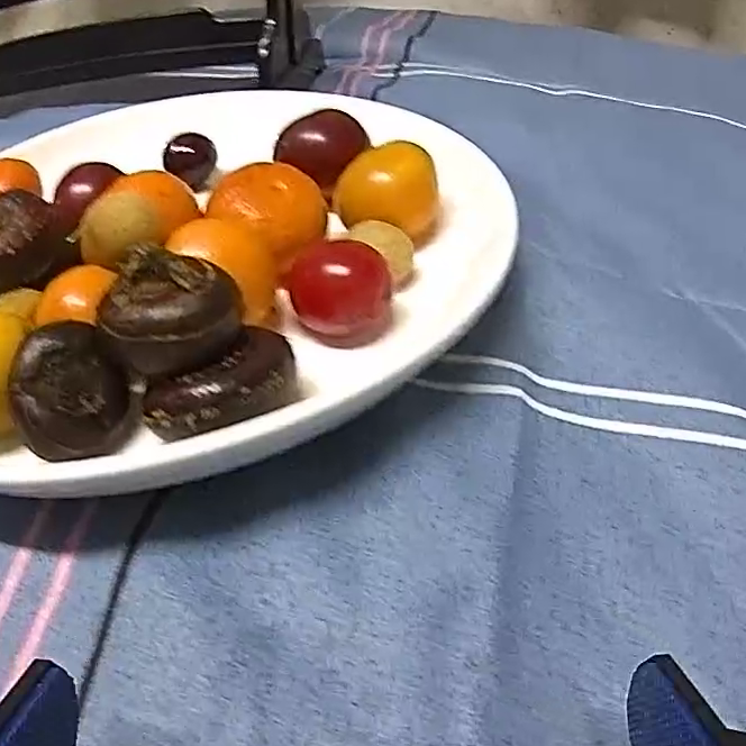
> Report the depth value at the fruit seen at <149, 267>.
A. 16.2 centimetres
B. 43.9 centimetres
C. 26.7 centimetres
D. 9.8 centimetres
A. 16.2 centimetres
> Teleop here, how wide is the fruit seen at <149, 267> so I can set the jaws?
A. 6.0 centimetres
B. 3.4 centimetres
B. 3.4 centimetres
